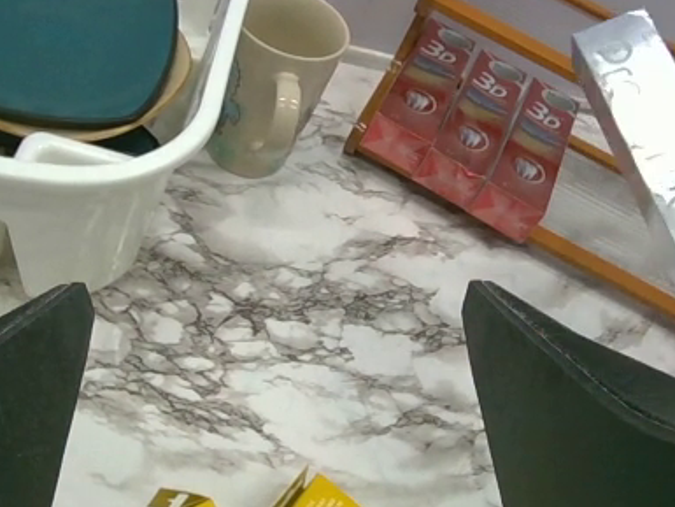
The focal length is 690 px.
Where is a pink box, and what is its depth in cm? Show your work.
Location: (514, 197)
Edge pixels: (504, 149), (556, 175)
Size in the image = √((556 − 504)² + (175 − 149)²) = 58 px
Real size ≈ 5.2 cm
Distance from the camera = focal length × real size ÷ size in the image = 690 × 5.2 ÷ 58 = 61.9 cm
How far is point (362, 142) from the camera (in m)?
0.615
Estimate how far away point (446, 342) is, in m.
0.540
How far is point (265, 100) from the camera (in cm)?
51.0
